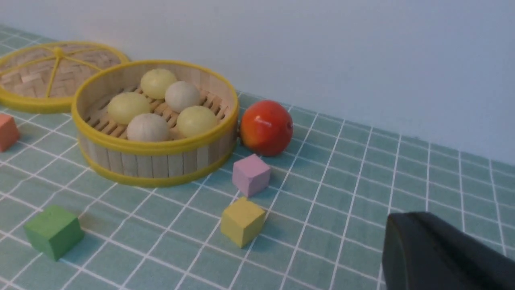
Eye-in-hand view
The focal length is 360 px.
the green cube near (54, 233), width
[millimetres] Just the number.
51
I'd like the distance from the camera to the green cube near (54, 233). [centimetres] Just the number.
35.8
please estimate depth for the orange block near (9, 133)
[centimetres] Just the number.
48.8
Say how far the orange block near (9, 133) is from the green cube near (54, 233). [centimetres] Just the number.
21.3
